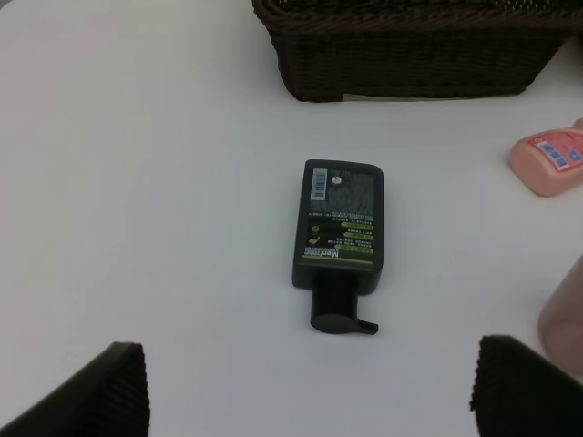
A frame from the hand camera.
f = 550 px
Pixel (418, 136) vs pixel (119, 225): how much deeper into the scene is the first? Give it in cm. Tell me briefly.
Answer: Around 6.8 cm deeper.
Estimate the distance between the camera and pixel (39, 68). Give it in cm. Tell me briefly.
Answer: Roughly 53.8 cm from the viewpoint.
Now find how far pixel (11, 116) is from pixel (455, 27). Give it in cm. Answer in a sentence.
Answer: I'd say 39.1 cm.
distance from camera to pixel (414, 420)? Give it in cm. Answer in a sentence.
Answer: I'd estimate 35.9 cm.
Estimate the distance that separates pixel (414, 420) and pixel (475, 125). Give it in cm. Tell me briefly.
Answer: Straight line: 28.3 cm.
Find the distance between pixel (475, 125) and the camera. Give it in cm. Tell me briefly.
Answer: Depth: 51.6 cm.
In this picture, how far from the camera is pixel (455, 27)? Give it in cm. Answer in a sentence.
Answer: I'd say 44.1 cm.
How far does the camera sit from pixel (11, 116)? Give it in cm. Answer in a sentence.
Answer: It's 50.0 cm away.
